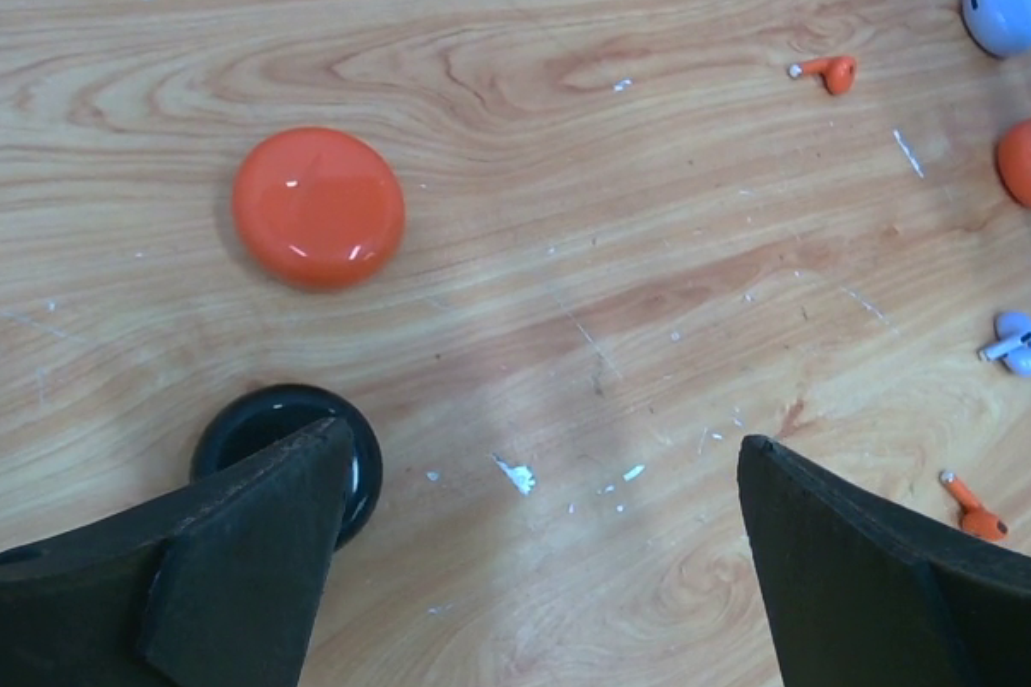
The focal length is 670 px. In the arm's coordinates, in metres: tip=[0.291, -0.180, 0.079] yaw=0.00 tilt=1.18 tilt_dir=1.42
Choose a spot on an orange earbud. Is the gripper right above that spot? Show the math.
Orange earbud: at (838, 70)
Where the gripper would land: (467, 472)
Offset right in the image ≈ 0.158 m
Offset up in the image ≈ 0.188 m
Image right, in the arm's axes = (cos(yaw), sin(yaw)) = (cos(0.00), sin(0.00)) = (1.000, 0.000)
Image up, in the arm's axes = (-sin(yaw), cos(yaw)) = (0.000, 1.000)
Move = offset right × image right + offset up × image up = 0.158 × (1.000, 0.000) + 0.188 × (0.000, 1.000) = (0.158, 0.188) m
New position = tip + move = (0.291, -0.180) + (0.158, 0.188) = (0.449, 0.008) m
Distance to move = √(0.158² + 0.188²) = 0.246 m
Lined up (within 0.02 m)? 0.246 ≥ 0.02, so no
